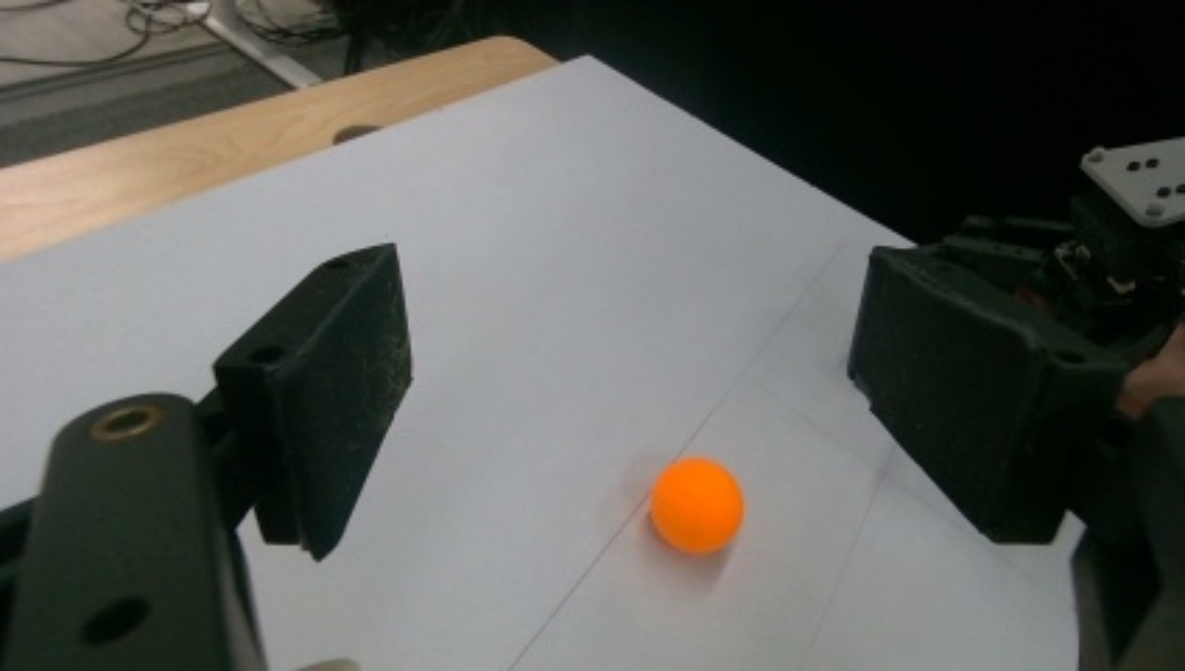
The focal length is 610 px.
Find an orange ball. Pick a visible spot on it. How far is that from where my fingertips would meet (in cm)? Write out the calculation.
Where the fingertips would meet: at (619, 309), depth ≈ 10.8 cm
Orange ball: at (697, 499), depth ≈ 24.9 cm
Ahead = object depth - fingertip depth = 24.9 - 10.8 = 14.1 cm
Right of the fingertips ≈ 3.8 cm
Down from the fingertips ≈ 7.2 cm
Straight-line distance = sqrt(ahead^2 + right^2 + down^2) = sqrt(14.1^2 + 3.8^2 + 7.2^2) = 16.3 cm
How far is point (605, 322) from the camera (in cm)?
35.5
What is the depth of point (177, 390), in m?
0.264
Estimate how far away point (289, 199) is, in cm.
36.0
